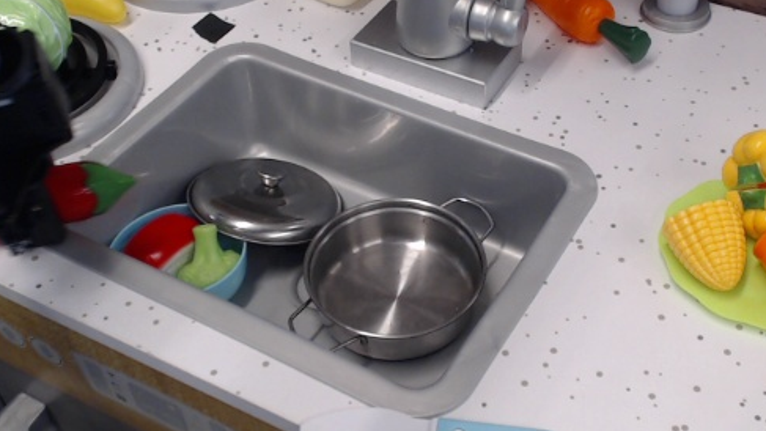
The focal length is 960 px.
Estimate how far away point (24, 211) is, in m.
0.430
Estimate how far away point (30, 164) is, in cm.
42.2
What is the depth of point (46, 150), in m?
0.428
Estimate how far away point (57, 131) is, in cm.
42.7
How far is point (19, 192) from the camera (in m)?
0.414
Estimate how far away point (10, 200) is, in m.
0.411
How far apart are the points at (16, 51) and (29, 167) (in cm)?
5.2
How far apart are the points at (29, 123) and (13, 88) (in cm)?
2.2
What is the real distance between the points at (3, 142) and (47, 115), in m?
0.024
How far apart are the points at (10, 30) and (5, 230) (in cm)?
8.6
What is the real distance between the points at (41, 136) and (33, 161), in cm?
1.2
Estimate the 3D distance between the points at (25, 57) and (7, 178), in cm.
5.6
